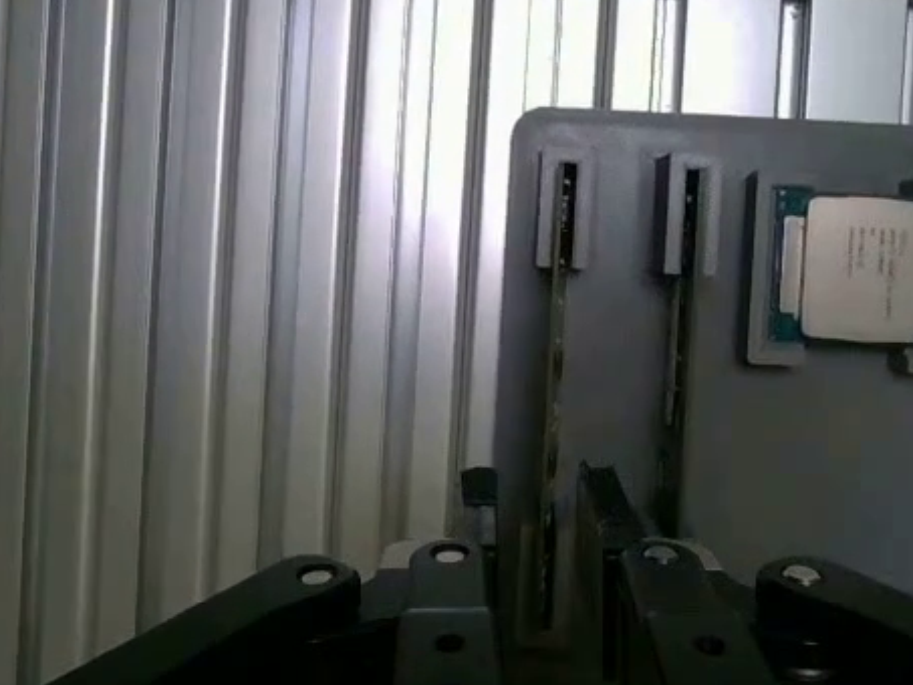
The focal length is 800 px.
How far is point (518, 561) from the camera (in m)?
0.239
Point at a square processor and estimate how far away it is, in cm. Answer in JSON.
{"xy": [861, 262], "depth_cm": 22.9}
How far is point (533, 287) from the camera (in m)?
0.249
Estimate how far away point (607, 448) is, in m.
0.246
